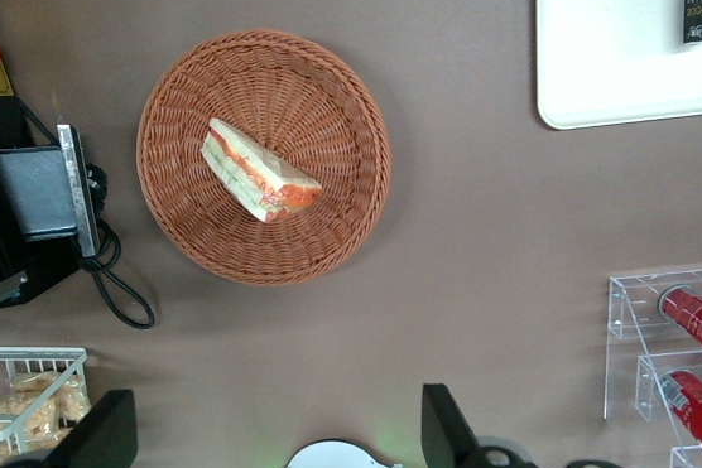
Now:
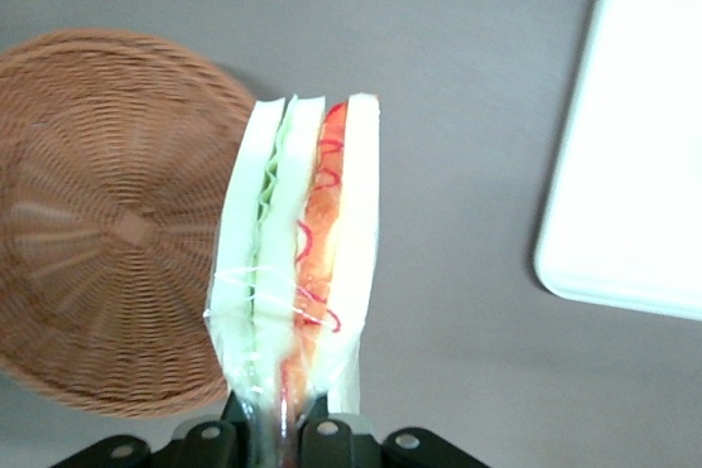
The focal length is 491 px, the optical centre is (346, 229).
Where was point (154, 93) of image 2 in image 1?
[260, 67]
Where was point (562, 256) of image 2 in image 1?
[557, 102]
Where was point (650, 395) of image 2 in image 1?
[647, 185]
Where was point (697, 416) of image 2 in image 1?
[685, 191]
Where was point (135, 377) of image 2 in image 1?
[293, 258]
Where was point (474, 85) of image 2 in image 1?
[466, 1]
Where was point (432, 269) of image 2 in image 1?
[469, 136]
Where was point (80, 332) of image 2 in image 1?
[248, 241]
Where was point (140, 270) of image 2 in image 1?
hidden
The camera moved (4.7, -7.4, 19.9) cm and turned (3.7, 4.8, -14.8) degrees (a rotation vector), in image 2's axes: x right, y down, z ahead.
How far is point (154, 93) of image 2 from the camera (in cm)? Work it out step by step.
Match in image 1: (260, 67)
Lens distortion: small
With the camera's turn undone = (260, 67) rotated by (-3.7, -4.8, 14.8) degrees = (260, 77)
Parallax in x = 260 - 154 = 106 px
Pixels from centre = 260 - 346 = -86 px
Depth = (focal length * move right - pixels from centre * move ahead) / parallax = (491 * 4.7 - (-86) * 19.9) / 106 = (2307.7 - (-1711.4)) / 106 = 4019.1 / 106 = 37.9 cm
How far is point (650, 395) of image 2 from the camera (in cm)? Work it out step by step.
Match in image 1: (647, 185)
Lens distortion: small
With the camera's turn undone = (647, 185) rotated by (-3.7, -4.8, 14.8) degrees = (591, 287)
Parallax in y = 287 - 395 = -108 px
Pixels from centre = 287 - 229 = 58 px
Depth = (focal length * move down - pixels from centre * move ahead) / parallax = (491 * (-7.4) - 58 * 19.9) / (-108) = (-3633.4 - 1154.2) / (-108) = -4787.6 / (-108) = 44.3 cm
